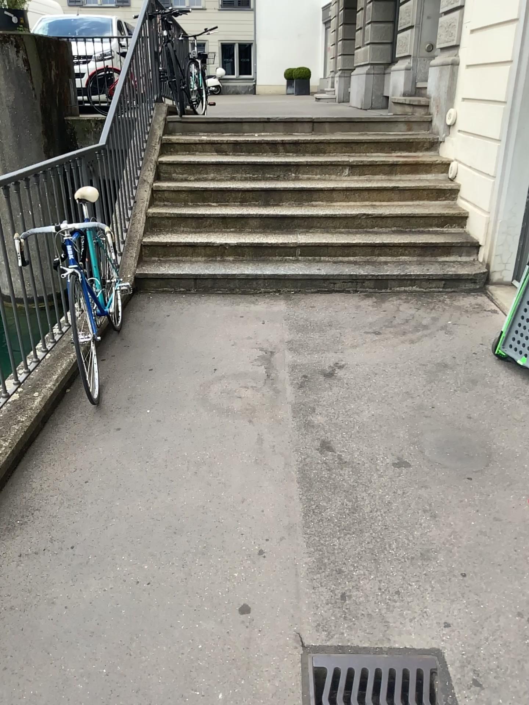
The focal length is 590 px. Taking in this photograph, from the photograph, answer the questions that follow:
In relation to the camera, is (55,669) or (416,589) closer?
(55,669)

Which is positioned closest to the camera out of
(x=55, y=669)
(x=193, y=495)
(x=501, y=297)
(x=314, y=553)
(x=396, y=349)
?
(x=55, y=669)

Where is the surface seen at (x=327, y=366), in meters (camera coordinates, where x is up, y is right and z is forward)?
(-0.13, 0.38, 3.47)

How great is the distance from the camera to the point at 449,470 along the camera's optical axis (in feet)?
8.32

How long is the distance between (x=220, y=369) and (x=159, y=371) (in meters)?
0.35

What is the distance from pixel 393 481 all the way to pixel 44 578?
1399 mm

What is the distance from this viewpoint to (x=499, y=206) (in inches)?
176

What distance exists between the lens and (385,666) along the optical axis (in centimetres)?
175

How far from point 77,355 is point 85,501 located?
3.73ft

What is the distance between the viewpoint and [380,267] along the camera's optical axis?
4898mm

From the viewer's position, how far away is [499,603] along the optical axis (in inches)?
74.9

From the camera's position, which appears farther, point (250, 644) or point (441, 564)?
point (441, 564)

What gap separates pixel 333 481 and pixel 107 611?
3.40 feet

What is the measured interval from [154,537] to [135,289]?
9.66 ft

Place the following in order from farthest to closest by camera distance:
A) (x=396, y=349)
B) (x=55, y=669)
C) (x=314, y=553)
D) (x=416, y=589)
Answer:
(x=396, y=349)
(x=314, y=553)
(x=416, y=589)
(x=55, y=669)

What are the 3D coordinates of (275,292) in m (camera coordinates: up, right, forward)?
(0.42, 0.10, 4.67)

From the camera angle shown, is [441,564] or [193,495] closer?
[441,564]

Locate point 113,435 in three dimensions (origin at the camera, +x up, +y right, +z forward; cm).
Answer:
(-43, -72, 280)

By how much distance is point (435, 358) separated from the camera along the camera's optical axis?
354 centimetres

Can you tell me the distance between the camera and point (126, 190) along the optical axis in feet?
15.0

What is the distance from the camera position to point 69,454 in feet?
8.66

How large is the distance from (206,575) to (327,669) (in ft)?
1.64

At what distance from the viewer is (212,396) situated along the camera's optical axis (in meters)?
3.16
